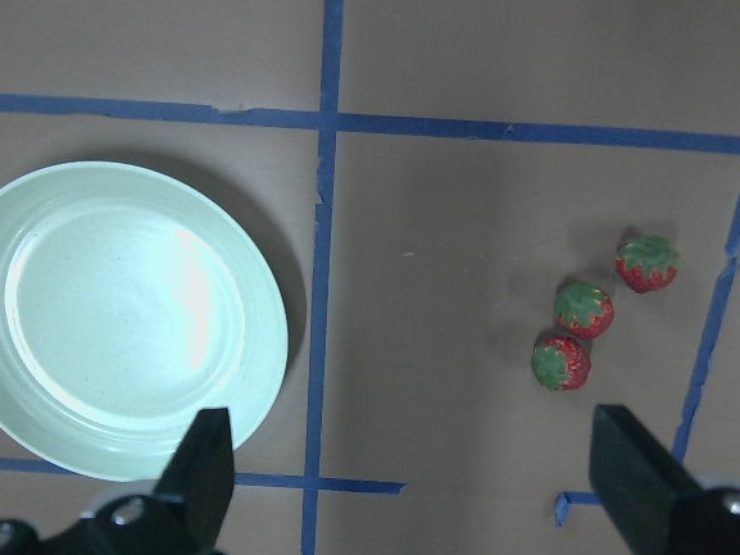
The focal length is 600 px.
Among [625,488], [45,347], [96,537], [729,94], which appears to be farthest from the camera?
[45,347]

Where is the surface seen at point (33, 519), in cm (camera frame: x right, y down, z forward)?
(-23.4, 16.9, 41.5)

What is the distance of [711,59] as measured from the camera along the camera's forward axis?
0.317m

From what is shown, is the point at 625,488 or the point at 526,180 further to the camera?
the point at 526,180

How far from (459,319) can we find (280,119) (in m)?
0.157

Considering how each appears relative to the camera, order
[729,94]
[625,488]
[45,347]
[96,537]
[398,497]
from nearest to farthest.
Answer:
[96,537] → [625,488] → [729,94] → [45,347] → [398,497]

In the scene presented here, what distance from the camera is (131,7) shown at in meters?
0.312

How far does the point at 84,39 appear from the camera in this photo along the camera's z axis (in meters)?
0.317

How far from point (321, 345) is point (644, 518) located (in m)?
0.266

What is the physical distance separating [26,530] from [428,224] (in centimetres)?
27.5

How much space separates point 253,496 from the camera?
40.6 cm

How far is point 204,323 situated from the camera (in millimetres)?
359

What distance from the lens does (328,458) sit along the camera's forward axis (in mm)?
395

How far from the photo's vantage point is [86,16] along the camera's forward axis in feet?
1.029

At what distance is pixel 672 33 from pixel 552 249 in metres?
0.128

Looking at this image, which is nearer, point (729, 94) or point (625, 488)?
point (625, 488)

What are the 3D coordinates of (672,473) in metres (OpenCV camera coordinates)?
(0.057, 0.037, 0.112)

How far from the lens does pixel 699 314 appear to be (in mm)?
362

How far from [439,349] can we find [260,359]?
10.9 centimetres

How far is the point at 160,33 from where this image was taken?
31.6 centimetres

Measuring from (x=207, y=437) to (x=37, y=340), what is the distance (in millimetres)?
289

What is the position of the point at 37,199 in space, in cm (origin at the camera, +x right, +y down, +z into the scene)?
(-18.2, -4.3, 32.8)

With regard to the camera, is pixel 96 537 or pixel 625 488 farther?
pixel 625 488
